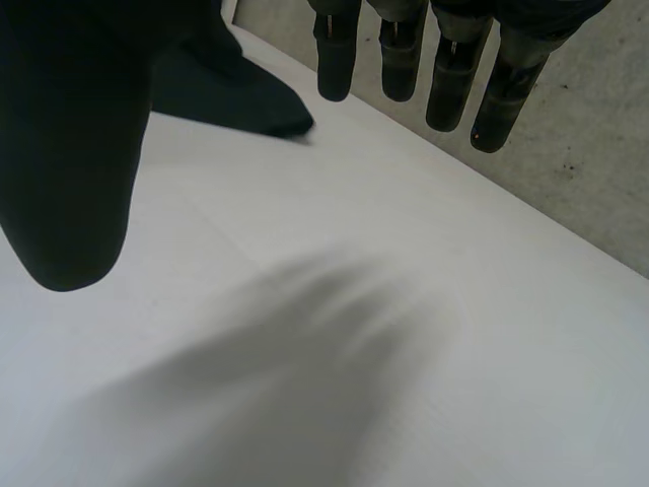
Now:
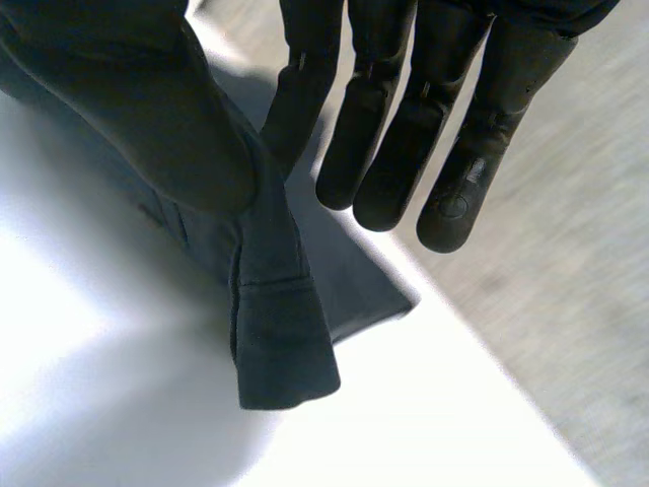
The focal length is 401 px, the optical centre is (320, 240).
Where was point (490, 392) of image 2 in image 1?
[590, 261]
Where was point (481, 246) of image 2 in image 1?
[547, 142]
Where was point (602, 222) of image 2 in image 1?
out of view
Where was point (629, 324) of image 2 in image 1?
out of view
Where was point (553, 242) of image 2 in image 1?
[617, 117]
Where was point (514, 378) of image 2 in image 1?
[611, 251]
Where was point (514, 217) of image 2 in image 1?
[573, 106]
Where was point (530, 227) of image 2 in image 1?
[591, 110]
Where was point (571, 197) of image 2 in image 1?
[625, 69]
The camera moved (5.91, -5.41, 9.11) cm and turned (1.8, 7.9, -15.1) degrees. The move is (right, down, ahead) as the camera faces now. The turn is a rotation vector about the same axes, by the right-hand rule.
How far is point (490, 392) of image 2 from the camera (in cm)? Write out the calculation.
In image 1: (590, 261)
Lens distortion: small
Corrected for the turn = (590, 261) rotated by (-1.8, -7.9, 15.1) degrees = (503, 329)
Shift in y = 329 - 392 = -63 px
Pixels from centre = 329 - 240 = 89 px
Depth = (focal length * move down - pixels from centre * move ahead) / shift = (401 * (-5.41) - 89 * 9.11) / (-63) = (-2169.41 - 810.79) / (-63) = -2980.2 / (-63) = 47.3 cm
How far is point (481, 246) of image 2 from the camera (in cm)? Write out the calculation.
In image 1: (547, 142)
Lens distortion: small
Corrected for the turn = (547, 142) rotated by (-1.8, -7.9, 15.1) degrees = (493, 212)
Shift in y = 212 - 246 = -34 px
Pixels from centre = 212 - 240 = -28 px
Depth = (focal length * move down - pixels from centre * move ahead) / shift = (401 * (-5.41) - (-28) * 9.11) / (-34) = (-2169.41 - (-255.08)) / (-34) = -1914.33 / (-34) = 56.3 cm
